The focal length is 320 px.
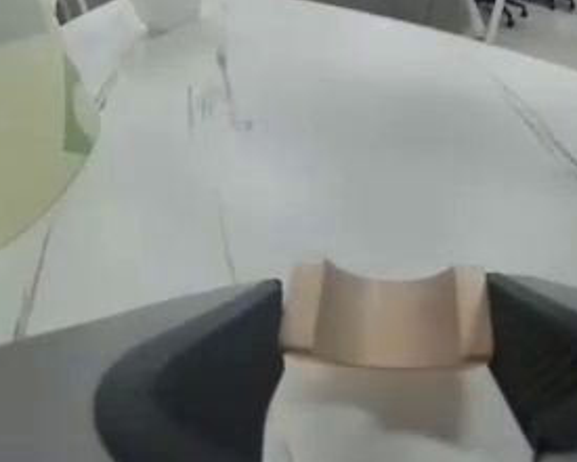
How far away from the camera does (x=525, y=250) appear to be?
13.5 centimetres

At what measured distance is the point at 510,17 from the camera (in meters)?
1.559

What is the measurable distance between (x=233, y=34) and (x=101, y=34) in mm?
190

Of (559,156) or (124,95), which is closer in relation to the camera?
(559,156)

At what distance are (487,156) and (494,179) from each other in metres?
0.019

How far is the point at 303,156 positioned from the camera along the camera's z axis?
0.620 feet

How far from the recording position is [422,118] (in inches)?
7.54

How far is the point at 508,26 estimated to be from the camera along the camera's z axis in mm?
1557

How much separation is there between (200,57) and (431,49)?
0.727ft

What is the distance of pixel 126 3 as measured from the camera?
1.274 ft

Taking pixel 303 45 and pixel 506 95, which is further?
pixel 303 45

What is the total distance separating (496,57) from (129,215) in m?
0.322

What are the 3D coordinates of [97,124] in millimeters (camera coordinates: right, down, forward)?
(-150, -70, 228)

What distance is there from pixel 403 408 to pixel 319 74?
0.228 meters

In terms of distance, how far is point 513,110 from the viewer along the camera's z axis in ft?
0.599

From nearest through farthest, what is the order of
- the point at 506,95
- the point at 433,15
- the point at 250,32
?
the point at 506,95
the point at 250,32
the point at 433,15

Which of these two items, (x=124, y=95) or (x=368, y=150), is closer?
(x=368, y=150)

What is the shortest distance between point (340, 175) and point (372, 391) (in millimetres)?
110

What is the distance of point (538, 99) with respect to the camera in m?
0.184

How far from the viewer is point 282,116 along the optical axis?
0.211 m

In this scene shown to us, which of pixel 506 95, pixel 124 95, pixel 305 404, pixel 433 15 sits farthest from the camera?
pixel 433 15

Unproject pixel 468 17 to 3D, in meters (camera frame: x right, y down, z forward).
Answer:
(0.367, -0.434, 0.477)

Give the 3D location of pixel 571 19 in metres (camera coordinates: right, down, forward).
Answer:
(2.371, -1.666, 1.533)
